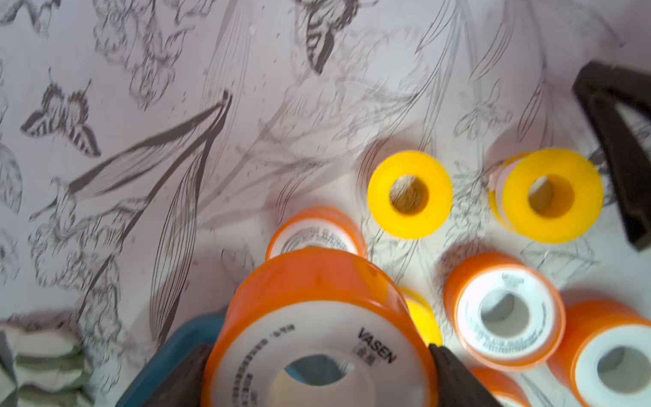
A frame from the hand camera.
Depth estimate for the orange spool located at (311,324), please.
A. 161 mm
B. 80 mm
=> B
What's the spatial distance between the surface at (649,261) and the orange spool located at (311,324)?
A. 504 mm
B. 262 mm
=> B
Depth reading at the surface at (284,142)?
A. 56 mm
B. 239 mm
C. 496 mm
D. 116 mm
=> B
What's the range from the camera to the surface at (507,125)?
A. 211 mm
B. 134 mm
=> A
The surface at (649,261) further away than the surface at (116,74)?
A. Yes
B. No
=> B
How far is it from the surface at (341,209) over to the surface at (507,125)?
A. 136 mm
B. 97 mm
=> A
Could you check if the surface at (341,209) is closer to the camera than 600 mm?
A. No
B. Yes
=> B
Is the surface at (298,303) farther from the camera than the surface at (237,19)?
A. Yes
B. No
=> B
